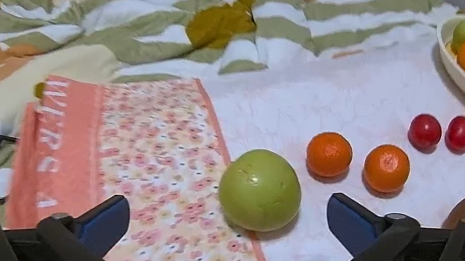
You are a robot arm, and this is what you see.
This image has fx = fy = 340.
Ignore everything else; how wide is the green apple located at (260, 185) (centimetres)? Around 5.3 cm across.
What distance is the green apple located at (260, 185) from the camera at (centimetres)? 20.8 cm, roughly.
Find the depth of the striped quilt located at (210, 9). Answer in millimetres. About 748 mm.
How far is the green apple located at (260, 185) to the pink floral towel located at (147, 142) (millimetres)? Roughly 123 mm.
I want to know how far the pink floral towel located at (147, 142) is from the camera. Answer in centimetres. The depth is 28.8 cm.
